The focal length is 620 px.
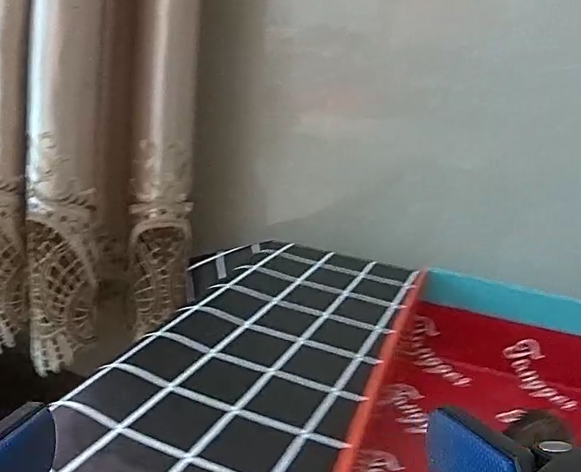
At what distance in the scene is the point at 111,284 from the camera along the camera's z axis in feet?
1.969

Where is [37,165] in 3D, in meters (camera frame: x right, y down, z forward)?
(-0.223, -0.064, 0.511)

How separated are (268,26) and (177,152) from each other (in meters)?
0.158

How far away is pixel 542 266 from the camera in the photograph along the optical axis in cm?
54.9

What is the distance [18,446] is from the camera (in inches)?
4.13

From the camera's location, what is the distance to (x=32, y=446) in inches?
4.34

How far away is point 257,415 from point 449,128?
354 millimetres

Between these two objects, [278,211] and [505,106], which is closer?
[505,106]

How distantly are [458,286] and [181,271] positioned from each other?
12.60 inches

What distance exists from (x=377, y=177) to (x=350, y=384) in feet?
0.940

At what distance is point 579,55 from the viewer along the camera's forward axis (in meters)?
0.496

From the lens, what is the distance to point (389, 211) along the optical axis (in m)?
0.593

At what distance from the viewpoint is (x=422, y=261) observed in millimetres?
592

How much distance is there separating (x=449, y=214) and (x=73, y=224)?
34.8 cm

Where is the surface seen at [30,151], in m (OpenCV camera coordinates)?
(-0.231, -0.077, 0.512)

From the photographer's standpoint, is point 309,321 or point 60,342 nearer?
point 309,321

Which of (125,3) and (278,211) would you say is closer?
(125,3)

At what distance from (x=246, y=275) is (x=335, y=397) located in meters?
0.179

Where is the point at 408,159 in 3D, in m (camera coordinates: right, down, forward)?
(0.113, -0.073, 0.575)

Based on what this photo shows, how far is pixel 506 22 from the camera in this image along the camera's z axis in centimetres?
51.4

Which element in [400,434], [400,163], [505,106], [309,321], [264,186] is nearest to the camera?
[400,434]

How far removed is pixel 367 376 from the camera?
358mm

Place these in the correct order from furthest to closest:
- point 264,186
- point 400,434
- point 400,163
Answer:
point 264,186, point 400,163, point 400,434
